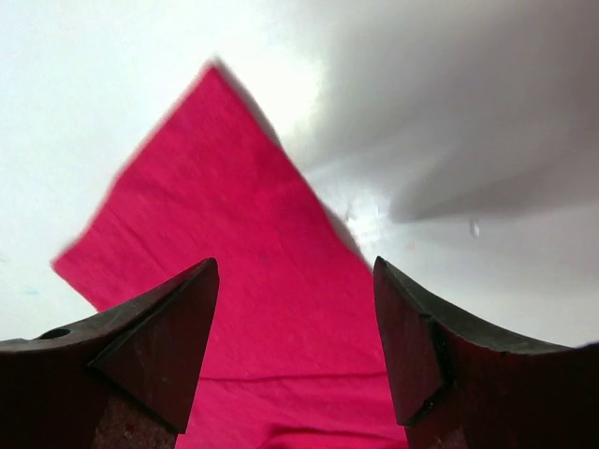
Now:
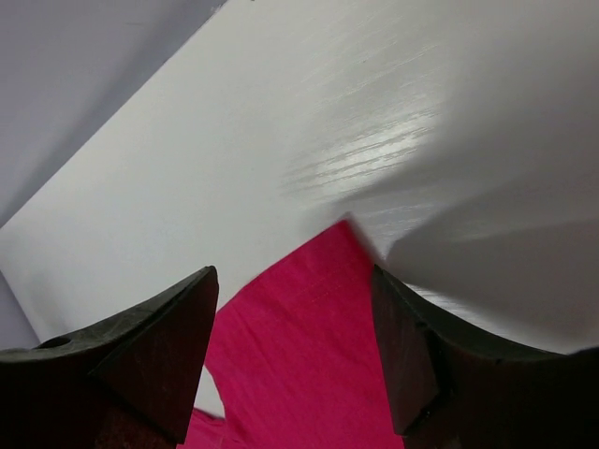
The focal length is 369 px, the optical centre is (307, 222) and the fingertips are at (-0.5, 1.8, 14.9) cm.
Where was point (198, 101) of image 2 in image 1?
out of view
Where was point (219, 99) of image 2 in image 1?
out of view
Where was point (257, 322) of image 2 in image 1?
[138, 216]
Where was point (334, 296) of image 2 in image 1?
[214, 151]
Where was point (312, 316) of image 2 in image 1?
[195, 184]
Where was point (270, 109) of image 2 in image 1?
out of view
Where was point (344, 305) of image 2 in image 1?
[225, 160]
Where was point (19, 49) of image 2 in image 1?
out of view
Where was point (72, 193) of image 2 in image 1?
out of view
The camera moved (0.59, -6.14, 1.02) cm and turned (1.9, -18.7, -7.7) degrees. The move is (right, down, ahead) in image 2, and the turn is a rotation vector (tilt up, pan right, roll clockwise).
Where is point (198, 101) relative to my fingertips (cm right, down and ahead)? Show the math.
Match in image 1: out of view, so can't triangulate
Estimated depth ≈ 16.7 cm
Right of the camera = (x - centre x) · depth / focal length = (198 - 307) · 16.7 / 369 = -4.9 cm
Down from the camera = (y - centre y) · depth / focal length = (101 - 222) · 16.7 / 369 = -5.5 cm
Offset = (right, down, depth) - fingertips = (-4.9, -5.5, 16.7) - (-0.5, 1.8, 14.9) = (-4.4, -7.3, 1.8) cm
Would the fingertips close on that exact spot? no
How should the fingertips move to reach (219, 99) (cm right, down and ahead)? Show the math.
Match in image 1: out of view, so can't triangulate
Estimated depth ≈ 15.8 cm
Right of the camera = (x - centre x) · depth / focal length = (219 - 307) · 15.8 / 369 = -3.8 cm
Down from the camera = (y - centre y) · depth / focal length = (99 - 222) · 15.8 / 369 = -5.3 cm
Offset = (right, down, depth) - fingertips = (-3.8, -5.3, 15.8) - (-0.5, 1.8, 14.9) = (-3.3, -7.1, 0.9) cm
Would the fingertips close on that exact spot? no
